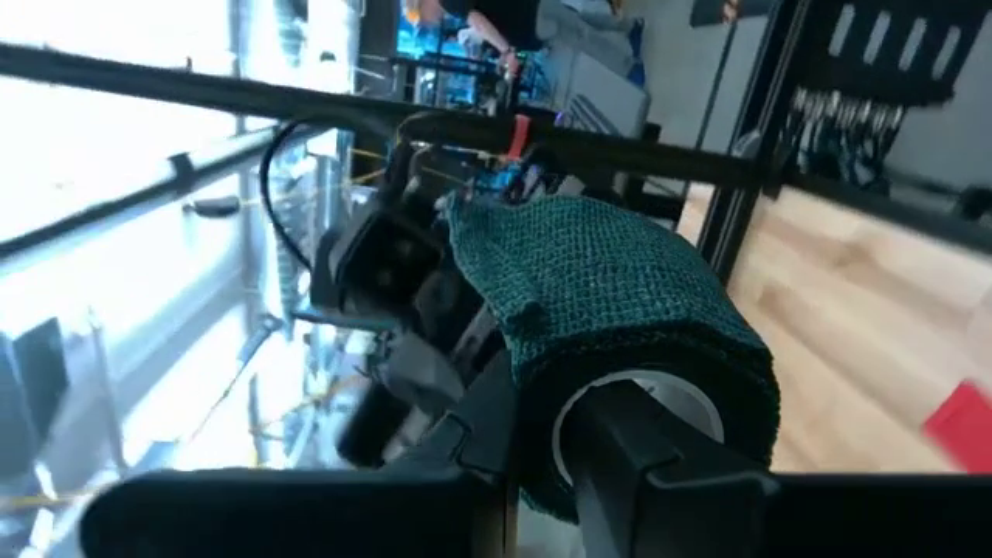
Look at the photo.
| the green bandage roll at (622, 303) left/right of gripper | right |
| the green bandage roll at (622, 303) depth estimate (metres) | 0.09 |
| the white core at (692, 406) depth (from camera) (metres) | 0.09 |
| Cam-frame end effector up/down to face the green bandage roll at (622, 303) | up |
